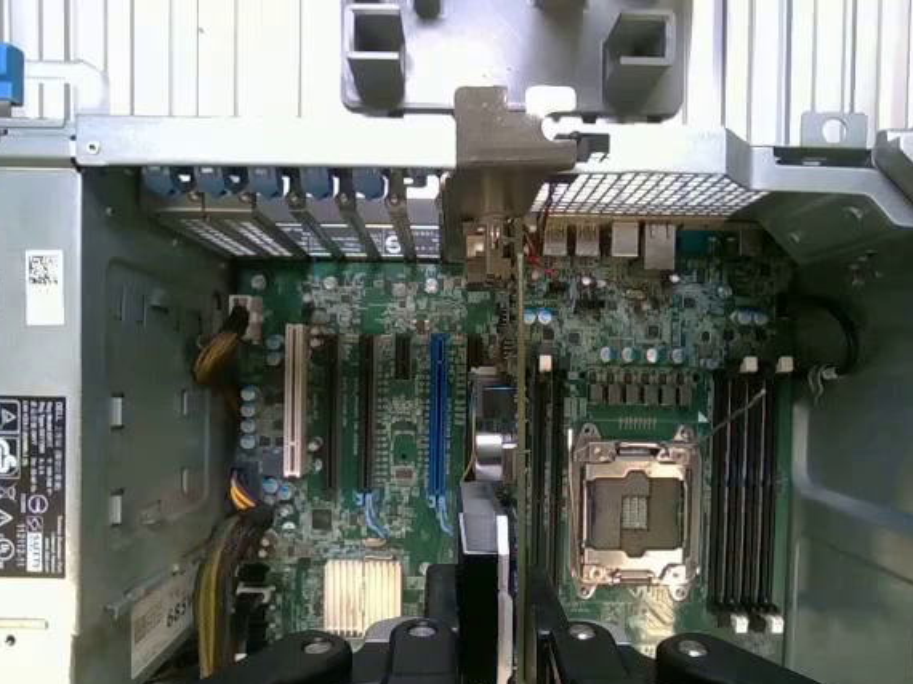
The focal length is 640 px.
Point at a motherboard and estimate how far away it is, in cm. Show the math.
Location: (380, 372)
Endpoints: (239, 422), (786, 443)
Span in the image = sqrt((786 - 239)**2 + (443 - 422)**2) = 547 px
Actual span ~ 31.7 cm
Depth = focal length * actual span / span in the image = 640 * 31.7 / 547 = 37.1 cm
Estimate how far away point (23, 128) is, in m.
0.216
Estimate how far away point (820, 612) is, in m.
0.338
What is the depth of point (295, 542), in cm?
36.8
